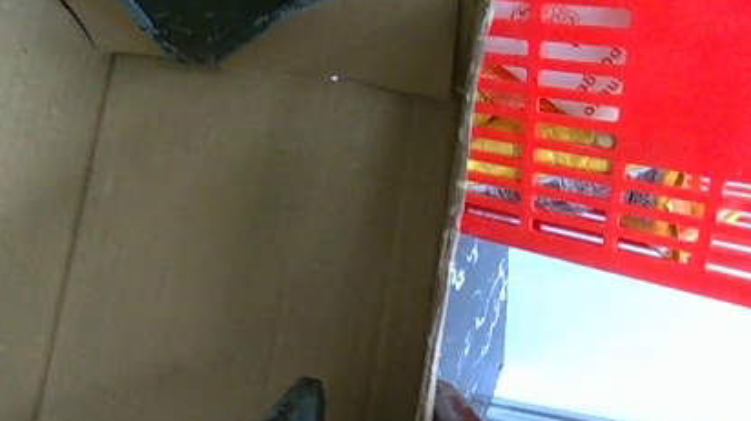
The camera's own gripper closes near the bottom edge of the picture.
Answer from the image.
How far are the tips of the gripper jaws from the basket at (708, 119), in centimeters? Number only. 27.8
Determine if the box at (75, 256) is positioned left of the end effector. Return a boolean. True
